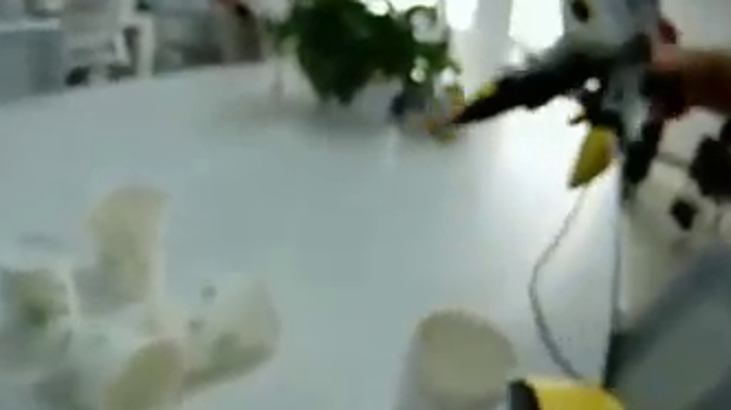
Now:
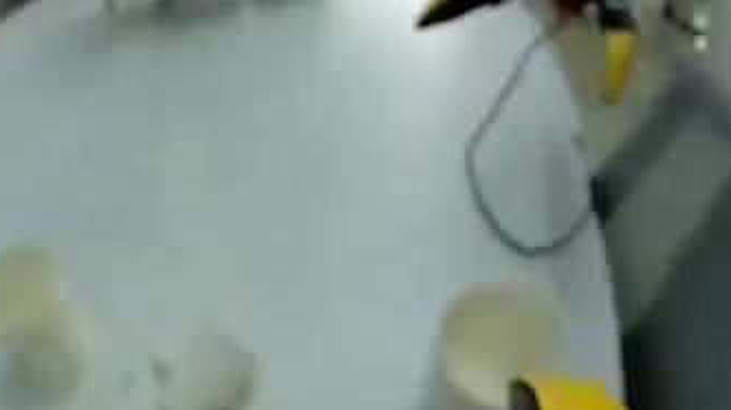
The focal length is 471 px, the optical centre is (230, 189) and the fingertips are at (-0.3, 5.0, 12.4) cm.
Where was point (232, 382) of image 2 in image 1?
[255, 328]
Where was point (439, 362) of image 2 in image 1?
[414, 357]
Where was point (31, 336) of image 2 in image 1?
[125, 242]
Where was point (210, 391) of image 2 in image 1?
[237, 321]
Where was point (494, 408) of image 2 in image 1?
[460, 396]
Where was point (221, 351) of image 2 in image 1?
[259, 299]
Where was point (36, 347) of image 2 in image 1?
[125, 253]
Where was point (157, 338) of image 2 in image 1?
[216, 277]
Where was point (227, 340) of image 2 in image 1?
[267, 294]
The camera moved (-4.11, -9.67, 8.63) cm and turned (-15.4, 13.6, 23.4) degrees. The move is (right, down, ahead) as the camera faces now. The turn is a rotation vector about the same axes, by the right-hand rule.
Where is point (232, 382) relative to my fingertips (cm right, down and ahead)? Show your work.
In image 1: (255, 328)
Lens distortion: small
With the camera's turn undone = (255, 328) rotated by (15.4, -13.6, -23.4) degrees = (172, 203)
Shift in y = 203 - 382 = -179 px
Pixels from centre = 203 - 189 = 14 px
Depth = (focal length * move down - pixels from centre * move ahead) / shift = (471 * (-9.67) - 14 * 8.63) / (-179) = (-4554.57 - 120.82) / (-179) = -4675.39 / (-179) = 26.1 cm
Right of the camera: about 0.1 cm
Down from the camera: about 11.4 cm
From the fingertips = (right, down, depth) - fingertips = (0.1, 11.4, 26.1) - (-0.3, 5.0, 12.4) = (0.4, 6.4, 13.7) cm
Would the fingertips close on that exact spot? no
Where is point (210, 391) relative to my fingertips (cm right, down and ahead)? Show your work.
In image 1: (237, 321)
Lens distortion: small
With the camera's turn undone = (237, 321) rotated by (15.4, -13.6, -23.4) degrees = (154, 204)
Shift in y = 204 - 391 = -187 px
Pixels from centre = 204 - 189 = 15 px
Depth = (focal length * move down - pixels from centre * move ahead) / shift = (471 * (-9.67) - 15 * 8.63) / (-187) = (-4554.57 - 129.45) / (-187) = -4684.02 / (-187) = 25.0 cm
Right of the camera: about -1.2 cm
Down from the camera: about 11.5 cm
From the fingertips = (right, down, depth) - fingertips = (-1.2, 11.5, 25.0) - (-0.3, 5.0, 12.4) = (-0.9, 6.5, 12.6) cm
Would the fingertips close on that exact spot? no
